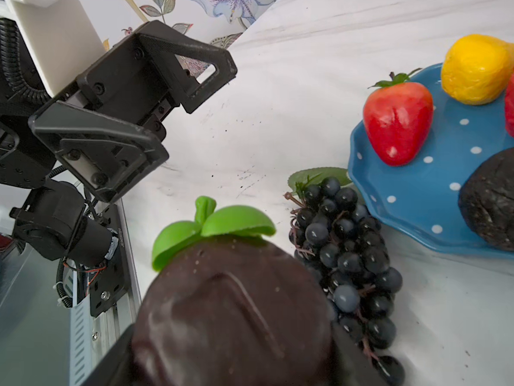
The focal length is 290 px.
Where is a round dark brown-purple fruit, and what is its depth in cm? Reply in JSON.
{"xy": [231, 340], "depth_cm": 7.0}
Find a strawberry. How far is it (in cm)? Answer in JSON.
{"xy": [399, 105], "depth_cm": 26.0}
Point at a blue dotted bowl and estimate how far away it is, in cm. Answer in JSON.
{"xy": [410, 194], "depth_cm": 26.3}
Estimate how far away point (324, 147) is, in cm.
35.7
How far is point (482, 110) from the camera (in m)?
0.265
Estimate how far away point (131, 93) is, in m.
0.204
